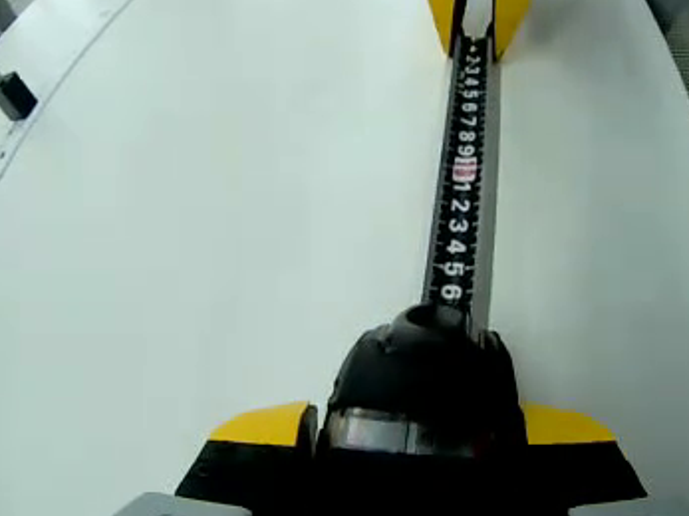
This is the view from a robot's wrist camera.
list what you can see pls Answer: A numbered black strip, a dark rounded part, yellow and black pieces, a small black block and a white surface.
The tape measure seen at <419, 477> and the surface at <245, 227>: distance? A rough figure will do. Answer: 17 centimetres
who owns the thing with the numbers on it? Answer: Can't tell from a photo.
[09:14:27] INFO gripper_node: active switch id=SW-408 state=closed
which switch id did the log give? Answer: SW-408
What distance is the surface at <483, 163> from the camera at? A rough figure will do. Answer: 20 centimetres
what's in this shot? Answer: A wrist or gripper camera view of a white surface, with a black strip of white numbers running from a dark rounded part in front up to a pair of yellow and black pieces.
